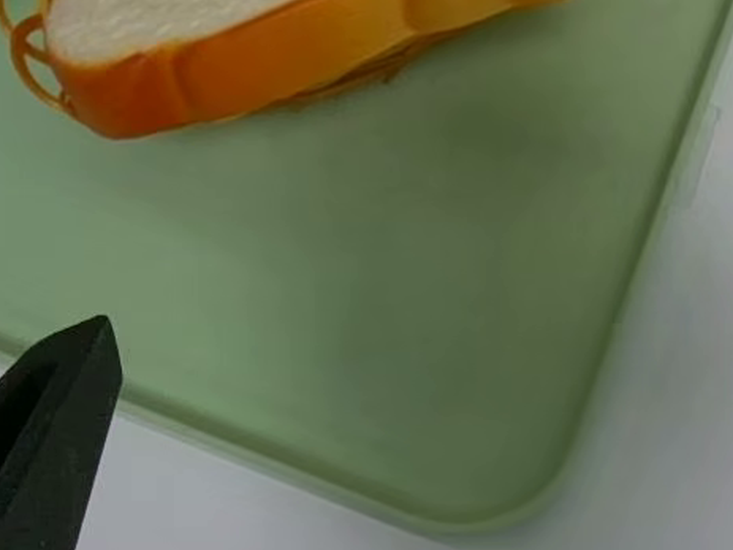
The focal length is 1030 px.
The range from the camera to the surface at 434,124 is 313 mm.
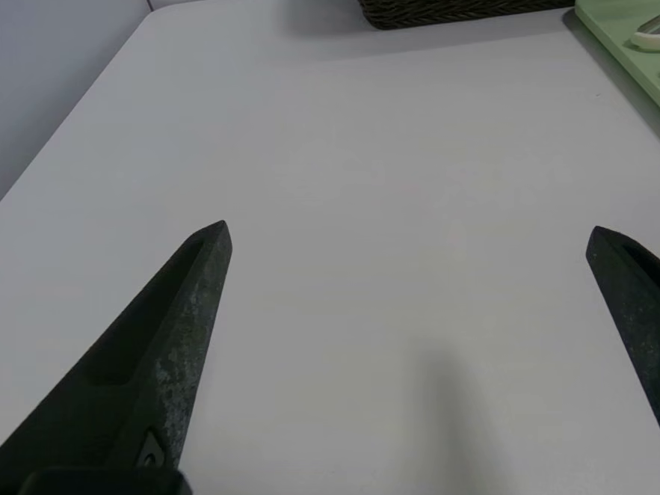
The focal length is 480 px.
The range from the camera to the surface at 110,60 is 486 mm.
